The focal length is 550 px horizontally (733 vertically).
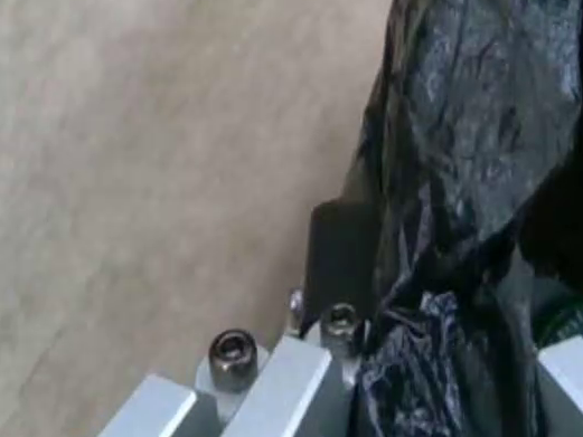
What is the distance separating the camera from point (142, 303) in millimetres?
360

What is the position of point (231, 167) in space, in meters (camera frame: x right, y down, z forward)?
(-0.042, -0.028, 0.393)

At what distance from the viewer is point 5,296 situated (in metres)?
0.348

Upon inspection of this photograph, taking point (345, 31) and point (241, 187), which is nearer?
point (241, 187)

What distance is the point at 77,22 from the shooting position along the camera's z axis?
402 millimetres

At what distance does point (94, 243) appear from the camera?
365mm

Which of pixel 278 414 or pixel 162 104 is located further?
pixel 162 104

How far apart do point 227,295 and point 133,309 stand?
59mm

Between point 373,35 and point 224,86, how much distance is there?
5.05 inches

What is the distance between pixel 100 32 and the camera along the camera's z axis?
1.322 ft

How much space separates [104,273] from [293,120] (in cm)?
15.3

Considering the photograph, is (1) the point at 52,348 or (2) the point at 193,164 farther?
(2) the point at 193,164

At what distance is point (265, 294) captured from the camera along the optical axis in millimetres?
373

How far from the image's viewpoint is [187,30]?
0.415 metres

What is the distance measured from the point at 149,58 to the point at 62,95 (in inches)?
2.41

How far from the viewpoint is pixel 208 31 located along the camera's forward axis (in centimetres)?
41.8

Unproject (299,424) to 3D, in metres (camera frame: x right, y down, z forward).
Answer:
(0.001, 0.022, 0.081)
